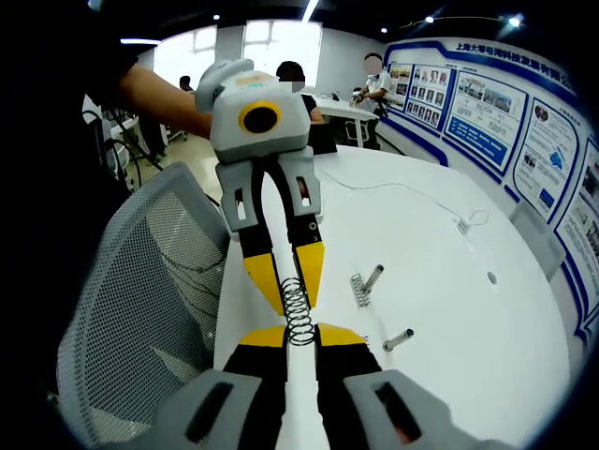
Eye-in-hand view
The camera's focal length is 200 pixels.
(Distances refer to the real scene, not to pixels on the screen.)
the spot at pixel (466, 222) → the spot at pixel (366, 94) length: 2326 millimetres.
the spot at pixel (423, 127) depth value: 2428 millimetres.
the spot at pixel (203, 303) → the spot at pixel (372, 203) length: 425 millimetres.
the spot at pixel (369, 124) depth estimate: 2110 millimetres.
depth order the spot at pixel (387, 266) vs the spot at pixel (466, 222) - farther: The spot at pixel (466, 222).
